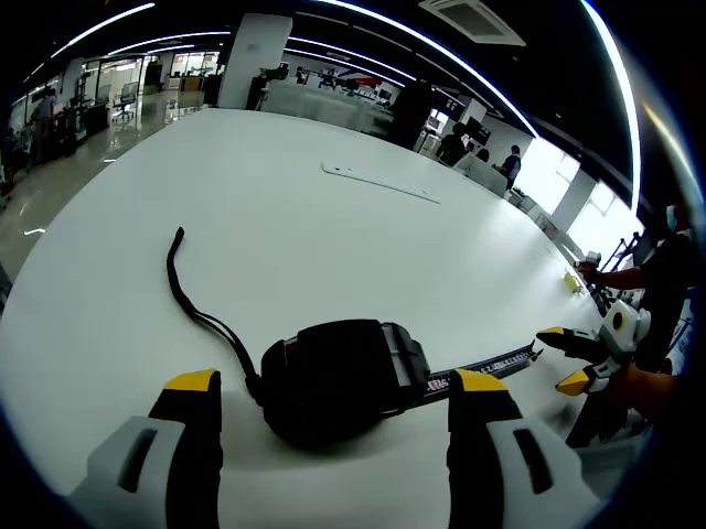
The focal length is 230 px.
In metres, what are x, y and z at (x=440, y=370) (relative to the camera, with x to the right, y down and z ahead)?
(0.088, 0.095, 0.189)

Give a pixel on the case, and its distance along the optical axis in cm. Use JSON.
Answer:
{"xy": [337, 376], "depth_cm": 8.4}

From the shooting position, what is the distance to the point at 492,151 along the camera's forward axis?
4.874 m

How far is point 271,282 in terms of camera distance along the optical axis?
199mm

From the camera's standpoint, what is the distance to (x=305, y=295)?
0.663 ft

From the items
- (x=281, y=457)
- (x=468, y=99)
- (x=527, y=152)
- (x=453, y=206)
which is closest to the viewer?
(x=281, y=457)

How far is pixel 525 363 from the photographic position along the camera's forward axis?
0.230 m

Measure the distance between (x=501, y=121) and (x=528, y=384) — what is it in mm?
7455

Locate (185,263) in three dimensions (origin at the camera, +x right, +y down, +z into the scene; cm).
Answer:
(-14.7, -0.5, 17.8)

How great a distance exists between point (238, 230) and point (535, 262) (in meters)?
0.813

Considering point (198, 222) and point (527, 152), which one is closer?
point (198, 222)

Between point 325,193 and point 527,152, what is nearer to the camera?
point 325,193

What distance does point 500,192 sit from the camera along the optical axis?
144.1 centimetres

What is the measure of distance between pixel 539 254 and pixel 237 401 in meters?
1.041

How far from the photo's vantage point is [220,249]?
0.204m

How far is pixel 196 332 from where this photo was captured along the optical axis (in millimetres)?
142

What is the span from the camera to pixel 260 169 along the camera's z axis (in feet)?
1.147

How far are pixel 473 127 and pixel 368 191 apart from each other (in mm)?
4256
